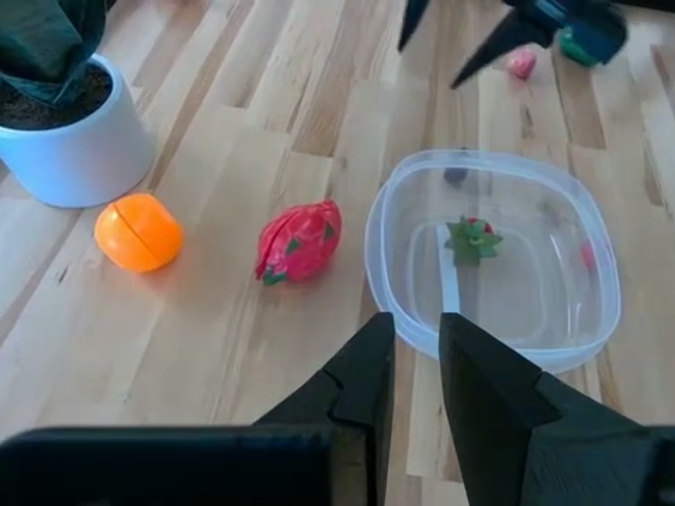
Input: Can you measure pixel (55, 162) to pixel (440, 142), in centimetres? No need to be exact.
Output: Approximately 31 cm.
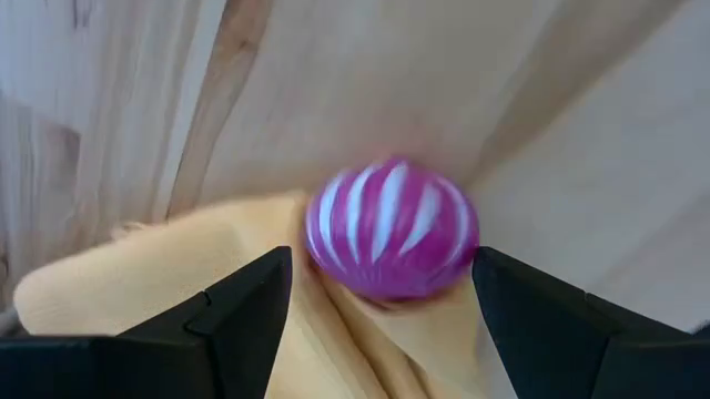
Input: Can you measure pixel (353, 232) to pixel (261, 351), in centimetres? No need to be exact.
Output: Approximately 4 cm.
